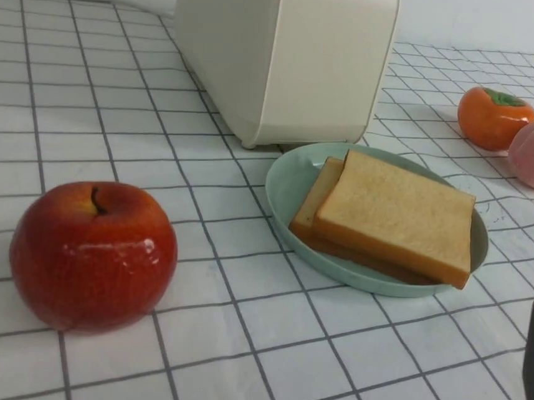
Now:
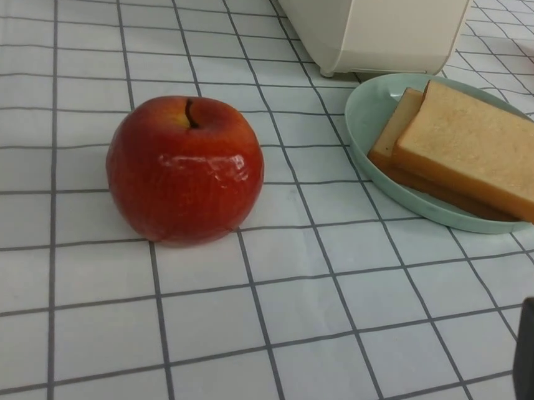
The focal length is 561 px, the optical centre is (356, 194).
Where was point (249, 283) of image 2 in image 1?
[165, 368]
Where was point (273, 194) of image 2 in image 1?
[192, 272]
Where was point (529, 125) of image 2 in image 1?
[446, 189]
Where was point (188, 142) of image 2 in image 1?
[94, 230]
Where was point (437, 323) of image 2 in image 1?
[362, 395]
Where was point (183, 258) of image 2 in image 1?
[93, 347]
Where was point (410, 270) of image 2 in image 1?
[334, 340]
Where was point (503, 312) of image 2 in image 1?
[428, 377]
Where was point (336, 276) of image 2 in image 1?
[258, 353]
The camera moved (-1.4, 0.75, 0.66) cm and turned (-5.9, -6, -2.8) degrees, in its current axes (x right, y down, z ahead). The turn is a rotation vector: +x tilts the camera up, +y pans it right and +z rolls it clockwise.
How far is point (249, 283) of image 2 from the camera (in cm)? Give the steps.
In image 1: (165, 368)
Lens distortion: small
Without the rotation = (165, 368) rotated by (5.9, 6, 2.8) degrees = (226, 295)
Parallax in x = 226 - 249 = -23 px
Pixels from centre = 226 - 356 = -130 px
Depth = (focal length · move right - pixels from centre · move ahead) / parallax = (561 · (-1.4) - (-130) · 0.66) / (-23) = (-785.4 - (-85.8)) / (-23) = -699.6 / (-23) = 30.4 cm
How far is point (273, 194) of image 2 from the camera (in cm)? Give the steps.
In image 1: (192, 272)
Lens distortion: small
Without the rotation = (192, 272) rotated by (5.9, 6, 2.8) degrees = (253, 206)
Parallax in x = 253 - 273 = -20 px
Pixels from centre = 253 - 356 = -103 px
Depth = (focal length · move right - pixels from centre · move ahead) / parallax = (561 · (-1.4) - (-103) · 0.66) / (-20) = (-785.4 - (-67.98)) / (-20) = -717.42 / (-20) = 35.9 cm
